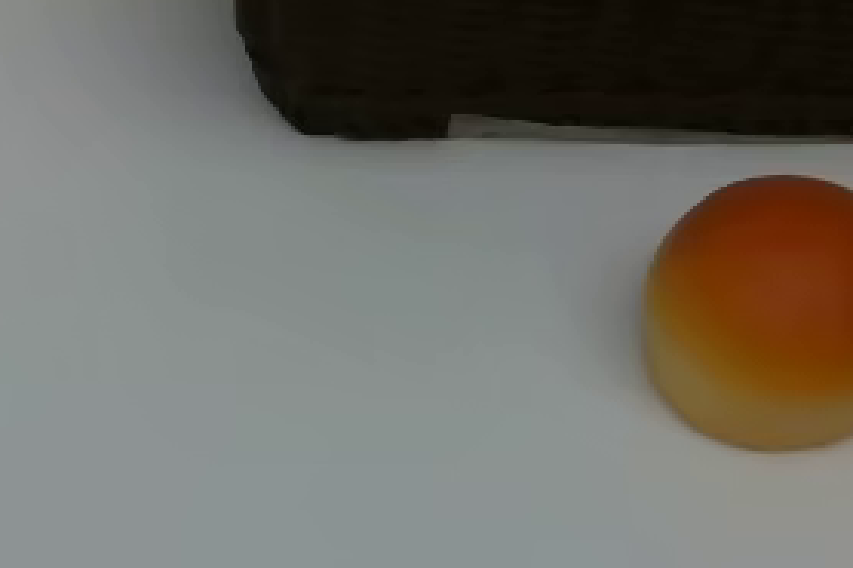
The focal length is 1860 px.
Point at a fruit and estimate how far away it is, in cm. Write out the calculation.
Pixel: (783, 302)
Opposite edges: (783, 179), (783, 449)
Size in the image = 449 − 179 = 270 px
Real size ≈ 6.5 cm
Distance from the camera = focal length × real size / size in the image = 1860 × 6.5 / 270 = 44.8 cm
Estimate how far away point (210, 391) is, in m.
0.474
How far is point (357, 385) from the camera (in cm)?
47.6
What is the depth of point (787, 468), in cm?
46.1
